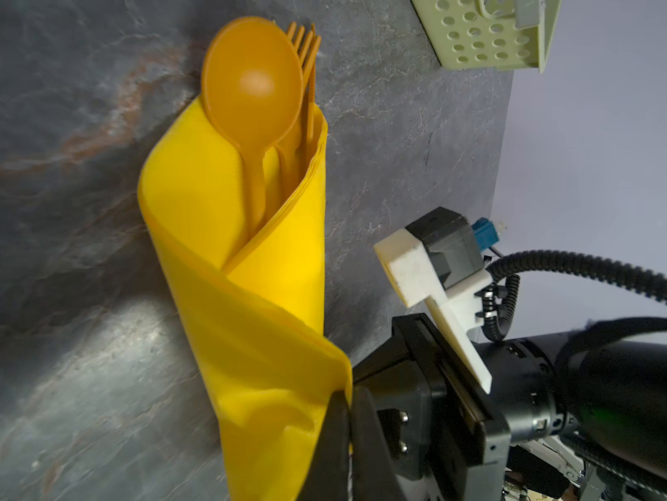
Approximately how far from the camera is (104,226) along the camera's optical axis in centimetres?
9.7

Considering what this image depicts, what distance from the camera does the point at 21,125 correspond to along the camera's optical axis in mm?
79

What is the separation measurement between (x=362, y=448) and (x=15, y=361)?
0.343ft

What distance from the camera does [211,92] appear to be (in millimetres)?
106

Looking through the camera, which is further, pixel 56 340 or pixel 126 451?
pixel 126 451

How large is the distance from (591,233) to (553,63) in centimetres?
30.5

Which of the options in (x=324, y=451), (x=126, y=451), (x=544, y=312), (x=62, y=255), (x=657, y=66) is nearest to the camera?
(x=324, y=451)

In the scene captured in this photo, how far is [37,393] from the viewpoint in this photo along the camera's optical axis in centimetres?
9.3

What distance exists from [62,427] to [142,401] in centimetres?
2.3

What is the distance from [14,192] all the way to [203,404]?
0.107 meters

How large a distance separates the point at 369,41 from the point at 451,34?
0.282ft

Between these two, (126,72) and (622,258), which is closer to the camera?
(126,72)

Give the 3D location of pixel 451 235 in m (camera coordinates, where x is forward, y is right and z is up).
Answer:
(0.135, 0.058, 0.007)

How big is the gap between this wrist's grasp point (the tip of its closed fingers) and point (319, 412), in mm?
13

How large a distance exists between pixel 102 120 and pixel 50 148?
16 millimetres

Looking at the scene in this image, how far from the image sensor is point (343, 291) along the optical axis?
0.696ft

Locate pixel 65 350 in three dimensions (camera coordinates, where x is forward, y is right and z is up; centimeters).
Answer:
(9.6, -8.8, -3.0)

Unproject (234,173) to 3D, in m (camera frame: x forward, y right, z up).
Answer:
(0.123, -0.043, 0.031)

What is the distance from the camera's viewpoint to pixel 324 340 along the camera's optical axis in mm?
90

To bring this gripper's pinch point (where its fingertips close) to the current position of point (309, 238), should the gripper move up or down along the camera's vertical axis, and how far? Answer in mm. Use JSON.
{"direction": "up", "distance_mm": 56}

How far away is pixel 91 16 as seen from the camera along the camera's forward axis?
0.084 m

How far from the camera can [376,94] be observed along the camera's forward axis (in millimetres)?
194

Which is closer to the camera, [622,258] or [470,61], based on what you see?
[470,61]

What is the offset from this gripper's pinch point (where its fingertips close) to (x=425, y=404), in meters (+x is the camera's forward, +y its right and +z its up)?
(0.058, 0.048, -0.029)

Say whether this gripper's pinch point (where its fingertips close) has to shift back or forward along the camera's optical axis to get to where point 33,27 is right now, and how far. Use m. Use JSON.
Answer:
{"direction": "back", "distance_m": 0.018}

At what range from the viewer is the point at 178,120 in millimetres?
105

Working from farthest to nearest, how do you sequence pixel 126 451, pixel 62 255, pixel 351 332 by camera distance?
pixel 351 332 → pixel 126 451 → pixel 62 255
